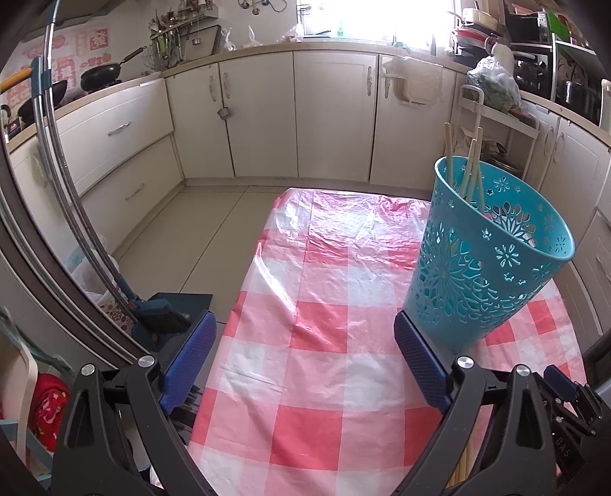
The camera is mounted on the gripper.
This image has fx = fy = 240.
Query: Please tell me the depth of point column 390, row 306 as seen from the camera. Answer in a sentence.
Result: It's 241 millimeters away.
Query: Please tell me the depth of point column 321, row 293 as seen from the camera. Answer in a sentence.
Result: It's 256 millimeters away.
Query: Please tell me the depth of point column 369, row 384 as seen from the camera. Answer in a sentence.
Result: It's 178 millimeters away.
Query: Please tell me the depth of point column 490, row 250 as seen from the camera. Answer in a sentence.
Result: It's 102 millimeters away.
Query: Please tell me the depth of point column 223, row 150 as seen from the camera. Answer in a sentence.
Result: It's 1153 millimeters away.
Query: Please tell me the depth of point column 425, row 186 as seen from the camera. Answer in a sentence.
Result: It's 1091 millimeters away.
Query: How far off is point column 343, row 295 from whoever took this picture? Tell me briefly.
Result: Estimated at 253 millimeters.
